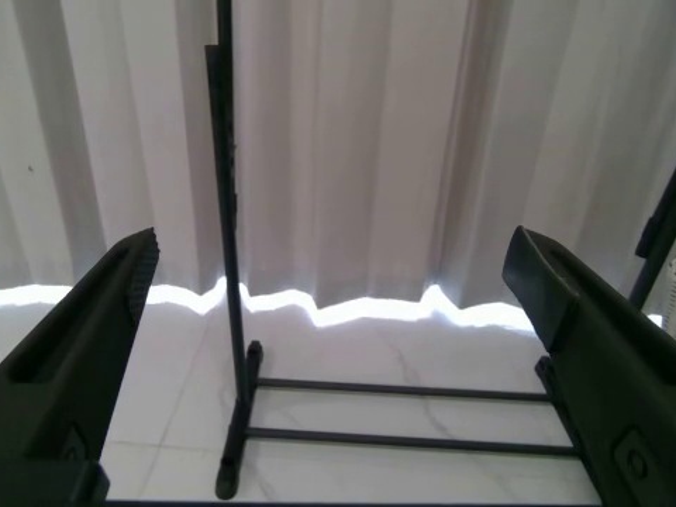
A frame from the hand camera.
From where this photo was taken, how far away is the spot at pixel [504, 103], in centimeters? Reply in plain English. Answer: The camera sees the spot at pixel [504, 103] at a depth of 112.3 centimeters.
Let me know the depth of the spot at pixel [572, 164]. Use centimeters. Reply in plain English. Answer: The distance from the camera to the spot at pixel [572, 164] is 119.1 centimeters.
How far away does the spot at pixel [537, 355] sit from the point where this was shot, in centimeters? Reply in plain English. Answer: The camera is separated from the spot at pixel [537, 355] by 124.6 centimeters.
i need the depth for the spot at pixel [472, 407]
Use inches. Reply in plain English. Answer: Along the camera's viewing axis, the spot at pixel [472, 407] is 42.7 inches out.
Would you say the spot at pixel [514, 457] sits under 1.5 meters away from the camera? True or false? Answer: True
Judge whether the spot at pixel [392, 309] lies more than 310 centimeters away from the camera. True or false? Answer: False
